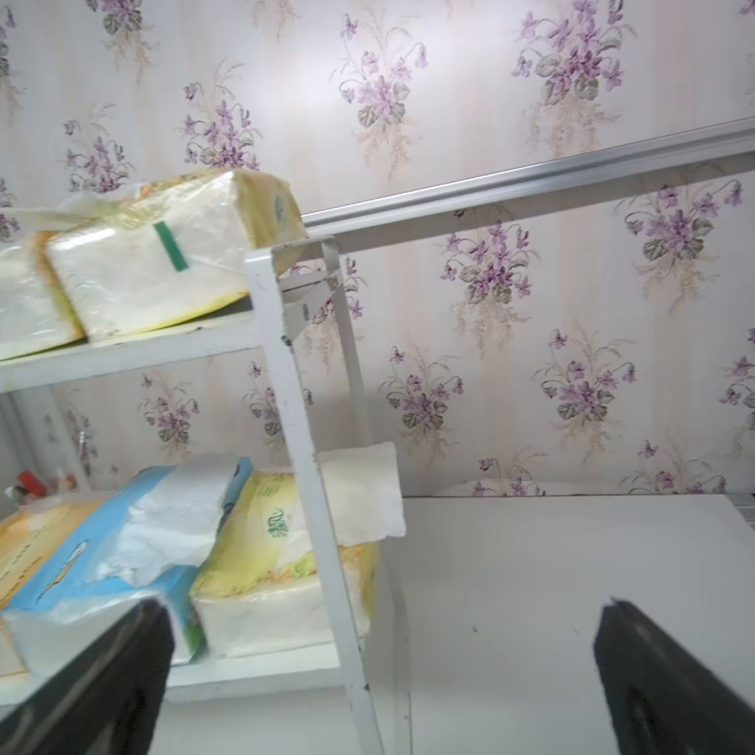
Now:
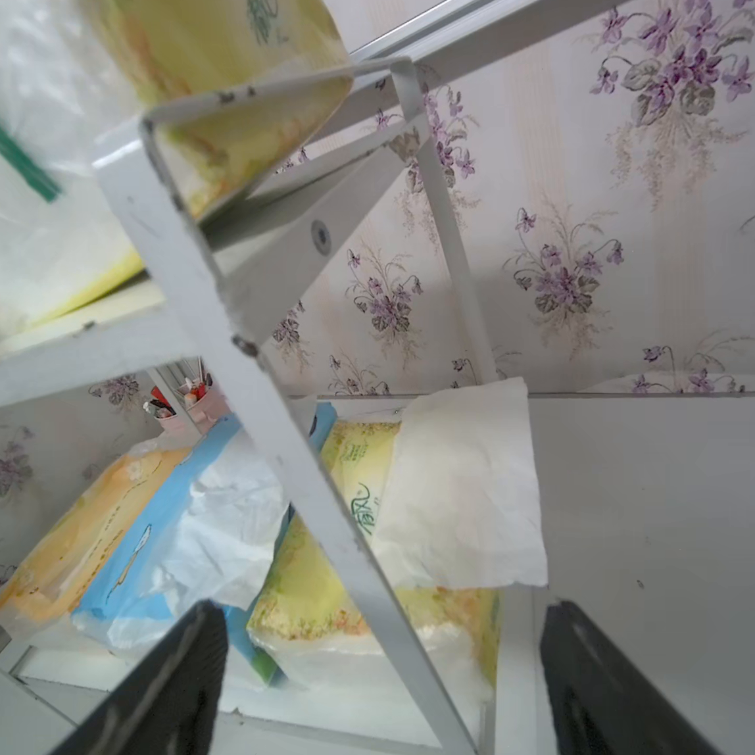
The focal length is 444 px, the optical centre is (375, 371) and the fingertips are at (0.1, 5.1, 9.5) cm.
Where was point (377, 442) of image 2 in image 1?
[286, 484]
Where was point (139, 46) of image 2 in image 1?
[252, 220]
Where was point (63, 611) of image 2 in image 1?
out of view
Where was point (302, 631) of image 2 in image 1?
[234, 592]
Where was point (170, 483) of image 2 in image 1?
[100, 512]
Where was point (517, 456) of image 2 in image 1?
[388, 484]
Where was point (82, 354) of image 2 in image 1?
[185, 343]
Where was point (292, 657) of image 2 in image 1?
[222, 616]
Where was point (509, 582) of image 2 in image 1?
[383, 536]
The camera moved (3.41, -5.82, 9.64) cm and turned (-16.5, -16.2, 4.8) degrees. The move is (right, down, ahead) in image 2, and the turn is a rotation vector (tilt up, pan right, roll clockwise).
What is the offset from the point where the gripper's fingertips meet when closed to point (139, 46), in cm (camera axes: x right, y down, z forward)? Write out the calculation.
In image 1: (252, 220)
Lens distortion: small
Corrected for the turn = (252, 220) rotated by (16.5, 16.2, -4.8) degrees = (354, 75)
Disparity in x = 354 - 139 = 215 px
Pixels from centre = 354 - 375 = -21 px
Depth = (focal length * move right - pixels from centre * move ahead) / disparity = (444 * 3.41 - (-21) * 9.64) / 215 = (1514.04 - (-202.44)) / 215 = 1716.48 / 215 = 8.0 cm
Right of the camera ≈ -4.3 cm
Down from the camera ≈ -5.5 cm
From the fingertips = (right, down, depth) - fingertips = (-4.3, -5.5, 8.0) - (0.1, 5.1, 9.5) = (-4.4, -10.6, -1.5) cm
Between the fingers? no
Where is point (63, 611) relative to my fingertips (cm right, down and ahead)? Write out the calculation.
In image 1: out of view, so can't triangulate
Estimated depth ≈ 24.4 cm
Right of the camera ≈ -17.3 cm
Down from the camera ≈ 12.3 cm
From the fingertips = (right, down, depth) - fingertips = (-17.3, 12.3, 24.4) - (0.1, 5.1, 9.5) = (-17.4, 7.2, 14.9) cm
Between the fingers? no
